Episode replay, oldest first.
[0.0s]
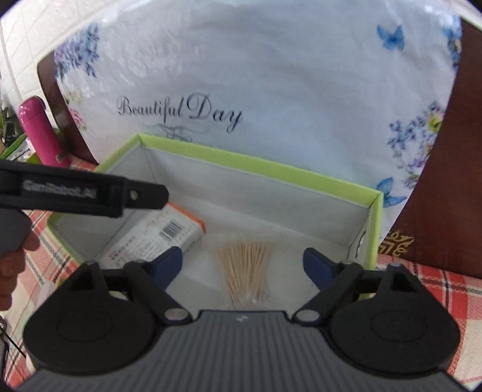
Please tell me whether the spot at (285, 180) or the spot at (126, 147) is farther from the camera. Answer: spot at (126, 147)
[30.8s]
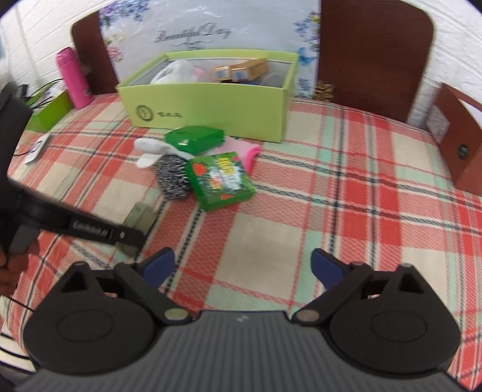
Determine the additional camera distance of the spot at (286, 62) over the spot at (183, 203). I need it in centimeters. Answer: 8
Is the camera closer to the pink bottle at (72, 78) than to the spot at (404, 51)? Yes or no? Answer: no
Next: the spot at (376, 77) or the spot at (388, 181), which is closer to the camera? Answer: spot at (388, 181)
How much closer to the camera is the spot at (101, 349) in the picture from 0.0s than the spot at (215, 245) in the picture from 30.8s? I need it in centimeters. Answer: 19
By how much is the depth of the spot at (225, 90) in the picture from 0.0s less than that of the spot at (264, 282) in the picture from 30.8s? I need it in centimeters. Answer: 4
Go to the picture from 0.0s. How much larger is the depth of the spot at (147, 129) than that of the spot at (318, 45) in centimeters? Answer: 13
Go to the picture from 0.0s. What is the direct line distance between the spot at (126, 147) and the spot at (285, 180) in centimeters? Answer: 18
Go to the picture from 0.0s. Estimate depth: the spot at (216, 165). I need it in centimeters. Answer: 21
